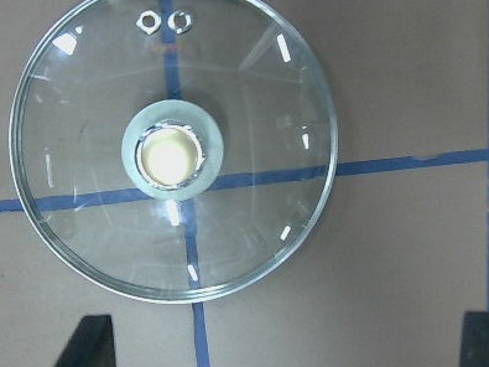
* **sideways offset of the lid at <173, 124> from fingertips:** 62 mm to the left
* **the lid at <173, 124> distance along gripper axis:** 218 mm
